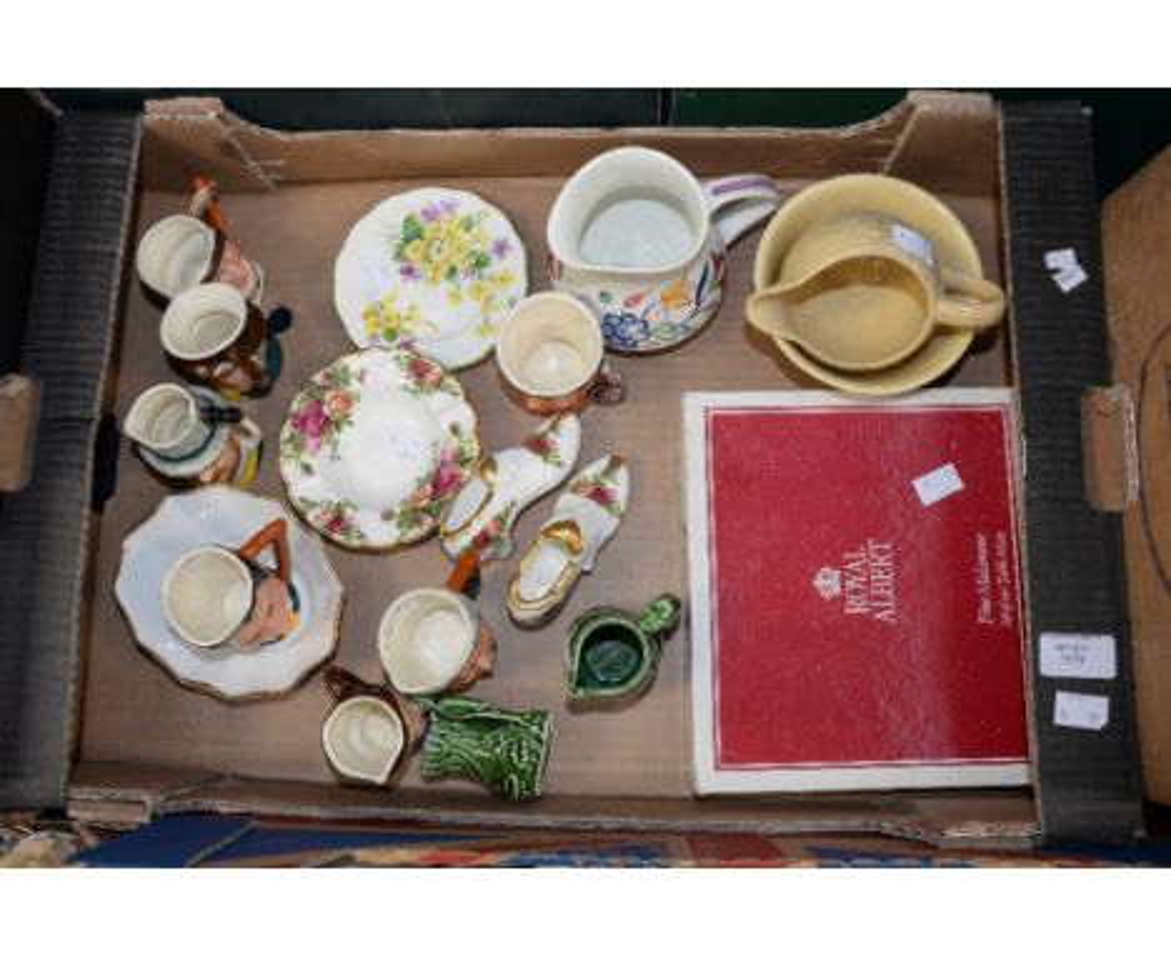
Give me the depth of the ceramic slipper seen at (x=569, y=541). Give it in m. No need to be exact. Answer in a sentence.
I'd estimate 1.05 m.
So how far away from us is the small white mug seen at (x=556, y=356) in this picture, in m? No need to be exact. Tell me briefly.
Roughly 1.09 m from the viewpoint.
How wide must the gripper open to fit around the green ceramic jug seen at (x=489, y=747), in m? No need to be exact. Tell me briefly.
Something like 0.04 m.
To grasp the small white mug seen at (x=556, y=356), what opening width is needed, in m? No need to be exact. Answer in a sentence.
I'd put it at 0.08 m.
What's larger, the cream colored mug seen at (x=869, y=294) or the ceramic slipper seen at (x=569, y=541)? Tell me briefly.
Larger one: the cream colored mug.
What's the real length of the green ceramic jug seen at (x=489, y=747), longest dimension, in m? No need to be exact. Tell me briefly.
About 0.09 m.
